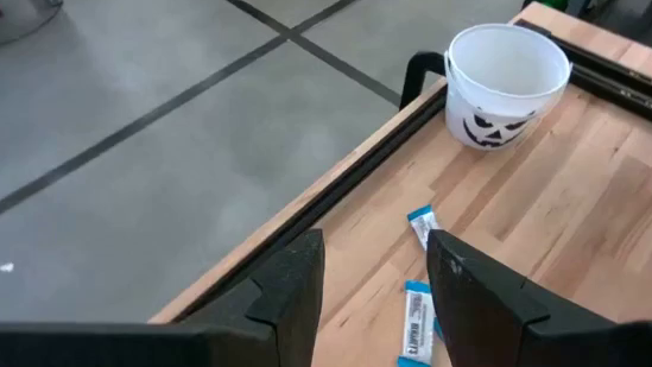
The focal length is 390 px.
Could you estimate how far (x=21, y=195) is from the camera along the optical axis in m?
1.60

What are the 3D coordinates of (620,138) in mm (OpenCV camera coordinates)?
(431, -66, 536)

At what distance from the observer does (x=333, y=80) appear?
6.335ft

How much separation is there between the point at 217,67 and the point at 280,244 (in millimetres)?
1780

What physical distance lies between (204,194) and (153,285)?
1.284 ft

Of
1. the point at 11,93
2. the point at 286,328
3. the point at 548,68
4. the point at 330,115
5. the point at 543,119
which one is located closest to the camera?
the point at 286,328

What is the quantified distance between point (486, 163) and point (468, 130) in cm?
5.3

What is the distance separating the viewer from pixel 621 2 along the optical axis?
6.692 feet

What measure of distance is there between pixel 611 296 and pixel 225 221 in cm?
128.6

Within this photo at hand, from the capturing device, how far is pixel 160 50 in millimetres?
2129

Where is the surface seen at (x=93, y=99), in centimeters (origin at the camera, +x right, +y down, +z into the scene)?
(-113.4, -41.2, 191.8)

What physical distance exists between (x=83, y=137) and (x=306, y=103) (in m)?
1.02

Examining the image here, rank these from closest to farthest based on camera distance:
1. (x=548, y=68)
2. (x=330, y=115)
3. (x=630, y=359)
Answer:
(x=630, y=359), (x=548, y=68), (x=330, y=115)

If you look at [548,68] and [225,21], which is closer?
[548,68]

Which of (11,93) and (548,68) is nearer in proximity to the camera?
(548,68)

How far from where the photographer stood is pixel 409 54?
202.9 cm

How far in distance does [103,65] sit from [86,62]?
108mm

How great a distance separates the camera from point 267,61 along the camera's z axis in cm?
203.9

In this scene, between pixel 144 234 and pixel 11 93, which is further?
pixel 11 93

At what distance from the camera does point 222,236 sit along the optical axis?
1.45 metres

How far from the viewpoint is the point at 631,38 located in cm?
186.3

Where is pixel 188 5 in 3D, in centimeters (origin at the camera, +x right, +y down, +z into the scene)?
(-84.2, -109.4, 238.4)

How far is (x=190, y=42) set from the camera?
7.098 ft
